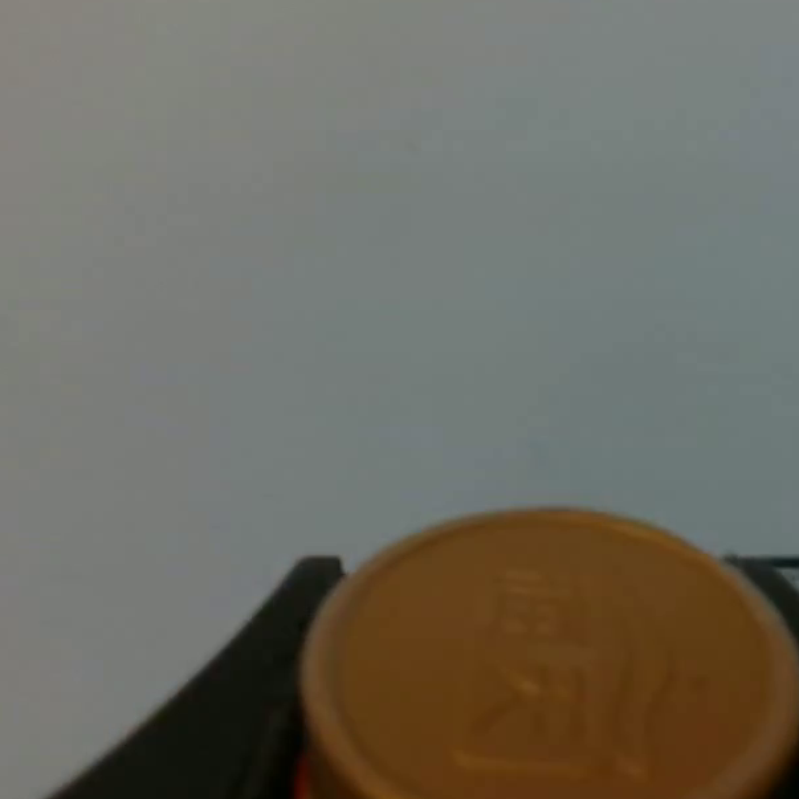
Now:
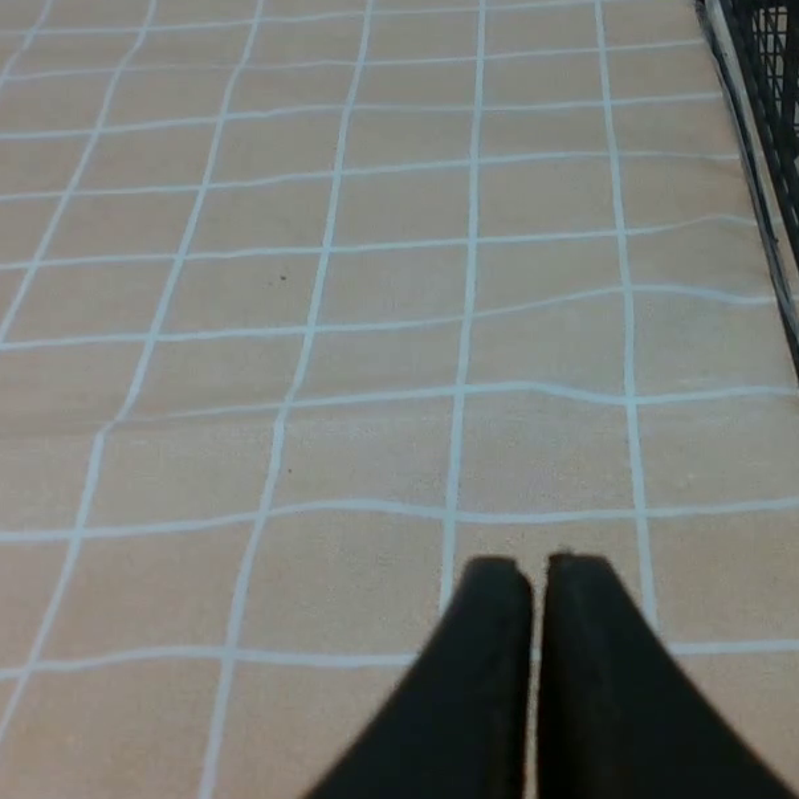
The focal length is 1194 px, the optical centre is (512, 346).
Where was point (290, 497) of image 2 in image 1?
out of view
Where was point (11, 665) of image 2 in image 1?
out of view
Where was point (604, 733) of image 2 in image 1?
on the gripper
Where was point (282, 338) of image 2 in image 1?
out of view
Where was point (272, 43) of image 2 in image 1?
out of view
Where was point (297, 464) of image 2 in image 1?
out of view
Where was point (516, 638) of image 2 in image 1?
on the gripper
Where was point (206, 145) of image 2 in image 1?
out of view
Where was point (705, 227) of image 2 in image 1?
out of view
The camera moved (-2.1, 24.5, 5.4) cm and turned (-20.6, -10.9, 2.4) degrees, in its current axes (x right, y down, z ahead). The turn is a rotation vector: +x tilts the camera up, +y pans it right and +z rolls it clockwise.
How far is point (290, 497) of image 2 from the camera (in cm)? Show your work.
Same point in image 1: out of view, so can't triangulate
Depth ≈ 30.7 cm
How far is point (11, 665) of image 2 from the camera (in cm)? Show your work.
Same point in image 1: out of view, so can't triangulate
Depth ≈ 27.4 cm
